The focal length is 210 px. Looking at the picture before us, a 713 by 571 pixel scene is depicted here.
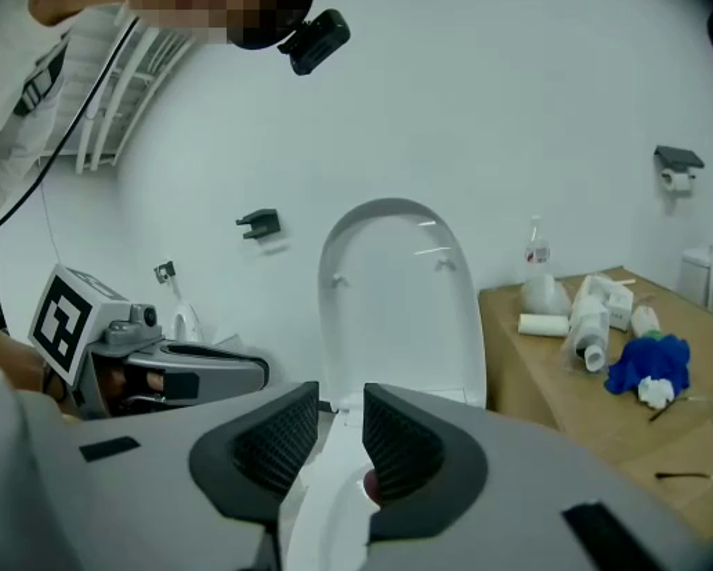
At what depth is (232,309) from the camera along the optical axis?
1.098m

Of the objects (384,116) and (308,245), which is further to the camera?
(308,245)

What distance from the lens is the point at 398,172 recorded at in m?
0.632

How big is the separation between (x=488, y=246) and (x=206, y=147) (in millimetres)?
1399

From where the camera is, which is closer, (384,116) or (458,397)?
(458,397)

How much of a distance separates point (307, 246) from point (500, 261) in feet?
2.306

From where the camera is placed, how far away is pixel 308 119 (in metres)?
0.663

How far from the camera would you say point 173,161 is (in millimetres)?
962

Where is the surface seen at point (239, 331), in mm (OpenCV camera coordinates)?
(-699, 277, 1132)

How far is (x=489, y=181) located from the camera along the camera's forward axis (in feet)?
1.797

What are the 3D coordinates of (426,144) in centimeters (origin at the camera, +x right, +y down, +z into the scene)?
(22.7, -44.5, 57.7)

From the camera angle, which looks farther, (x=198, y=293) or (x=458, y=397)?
(x=198, y=293)

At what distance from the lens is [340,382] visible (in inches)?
21.35

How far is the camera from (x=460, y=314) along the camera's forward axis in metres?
0.448

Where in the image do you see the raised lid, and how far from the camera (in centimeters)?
(401, 304), 49.2 centimeters

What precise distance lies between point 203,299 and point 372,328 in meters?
1.249

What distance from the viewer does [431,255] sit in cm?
45.8

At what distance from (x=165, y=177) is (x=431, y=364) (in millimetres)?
1875
